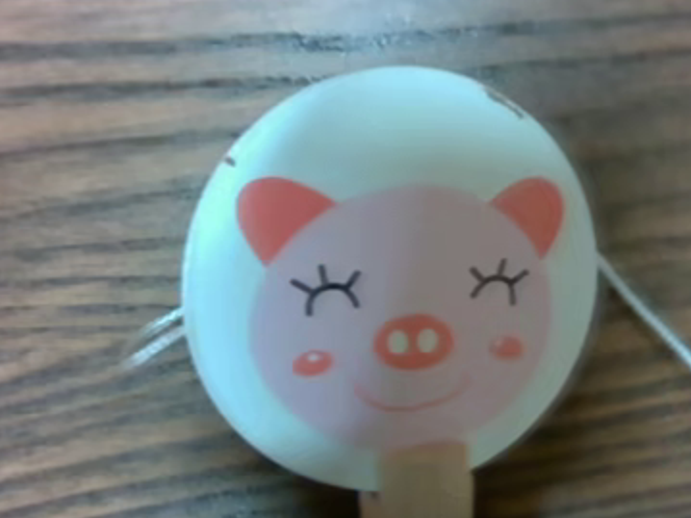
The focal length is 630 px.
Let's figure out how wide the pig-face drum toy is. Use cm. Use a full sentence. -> The pig-face drum toy is approximately 4.9 cm in width.
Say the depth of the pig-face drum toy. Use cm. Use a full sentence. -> The z-distance from the camera to the pig-face drum toy is 6.9 cm.
